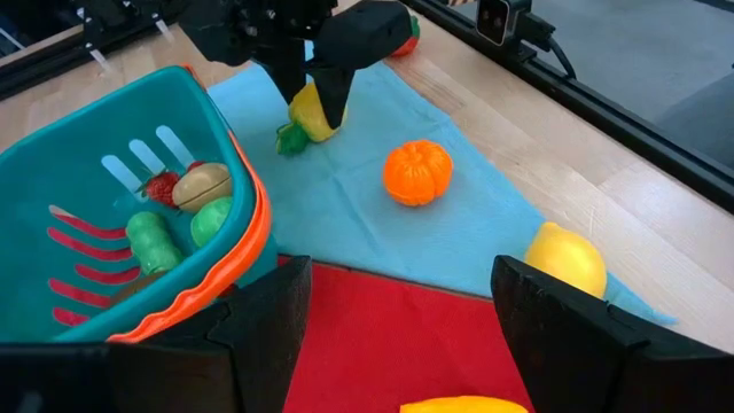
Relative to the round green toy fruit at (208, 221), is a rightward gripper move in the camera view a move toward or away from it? away from
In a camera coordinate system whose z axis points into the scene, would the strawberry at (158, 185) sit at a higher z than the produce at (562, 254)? yes
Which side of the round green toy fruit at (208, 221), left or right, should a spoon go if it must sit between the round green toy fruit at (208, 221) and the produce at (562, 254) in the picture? right
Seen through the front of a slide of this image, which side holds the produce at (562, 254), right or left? right
